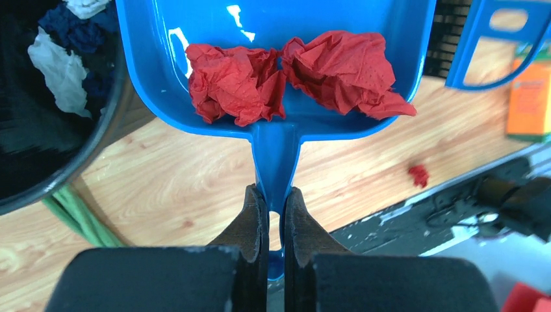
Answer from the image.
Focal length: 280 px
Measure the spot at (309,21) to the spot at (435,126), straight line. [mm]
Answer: 445 mm
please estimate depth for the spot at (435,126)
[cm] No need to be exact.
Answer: 49 cm
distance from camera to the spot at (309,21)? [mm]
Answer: 121 mm
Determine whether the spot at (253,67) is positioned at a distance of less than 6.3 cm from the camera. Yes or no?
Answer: no
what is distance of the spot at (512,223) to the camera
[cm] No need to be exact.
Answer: 42 cm
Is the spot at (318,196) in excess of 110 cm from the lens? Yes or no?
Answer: no
